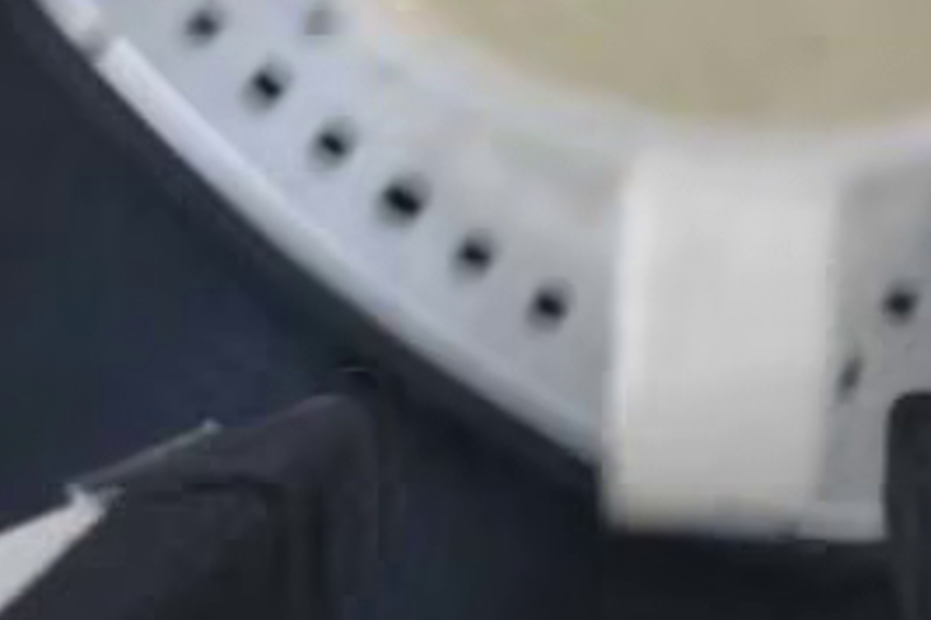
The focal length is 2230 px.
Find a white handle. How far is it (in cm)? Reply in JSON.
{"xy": [722, 373], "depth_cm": 14.4}
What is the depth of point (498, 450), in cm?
25.5
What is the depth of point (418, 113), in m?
0.221
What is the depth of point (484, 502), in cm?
25.4
